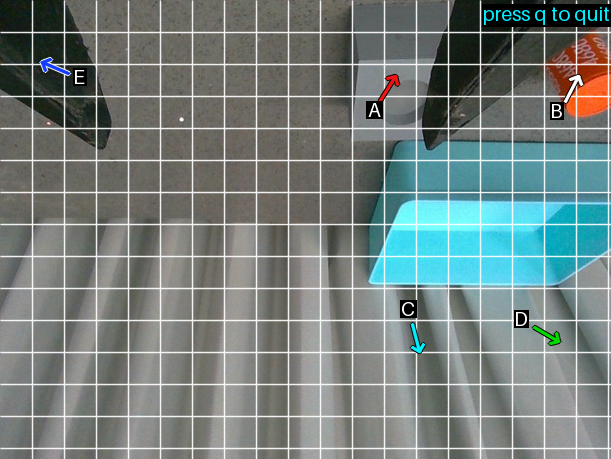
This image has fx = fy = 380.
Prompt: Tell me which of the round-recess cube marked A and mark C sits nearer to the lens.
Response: The round-recess cube marked A.

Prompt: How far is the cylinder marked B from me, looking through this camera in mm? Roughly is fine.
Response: Approximately 305 mm.

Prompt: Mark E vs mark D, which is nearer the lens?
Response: Mark E.

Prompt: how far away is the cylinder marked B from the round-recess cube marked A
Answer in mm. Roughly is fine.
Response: Approximately 149 mm.

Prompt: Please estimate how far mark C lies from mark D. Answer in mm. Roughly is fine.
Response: Approximately 213 mm.

